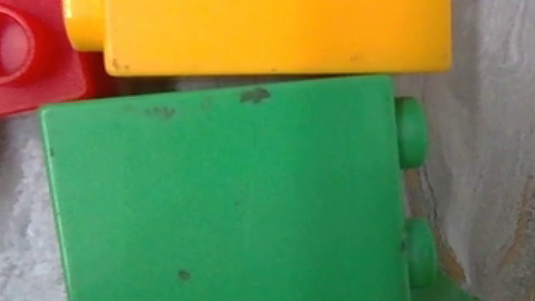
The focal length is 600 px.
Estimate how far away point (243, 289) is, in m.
0.068
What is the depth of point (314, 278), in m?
0.069
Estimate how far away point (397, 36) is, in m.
0.068
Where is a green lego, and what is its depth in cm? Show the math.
Position in the image: (235, 232)
Edge pixels: (62, 247), (402, 199)
Size in pixels = √((402 - 62)² + (247 - 199)²) = 343 px
Real size ≈ 3.8 cm
Depth = focal length · real size / size in pixels = 600 · 3.8 / 343 = 6.6 cm
